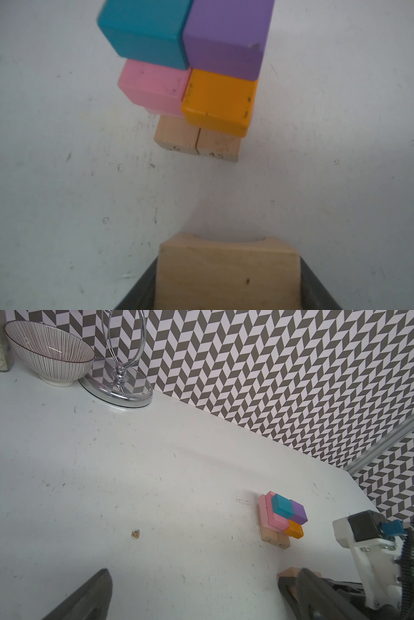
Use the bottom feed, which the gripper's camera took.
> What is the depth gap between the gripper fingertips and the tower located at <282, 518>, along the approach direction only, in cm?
17.8
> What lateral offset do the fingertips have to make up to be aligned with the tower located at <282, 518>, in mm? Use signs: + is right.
138
